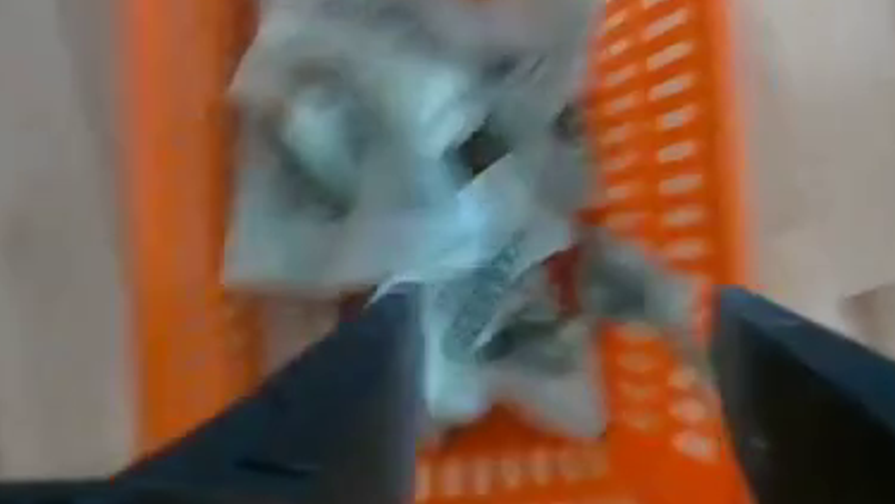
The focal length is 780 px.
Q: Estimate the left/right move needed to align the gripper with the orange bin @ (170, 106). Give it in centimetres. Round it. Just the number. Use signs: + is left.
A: +7
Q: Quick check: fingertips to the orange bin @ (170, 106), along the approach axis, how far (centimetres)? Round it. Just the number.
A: 4
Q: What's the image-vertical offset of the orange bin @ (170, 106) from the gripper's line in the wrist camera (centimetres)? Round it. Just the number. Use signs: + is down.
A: -2
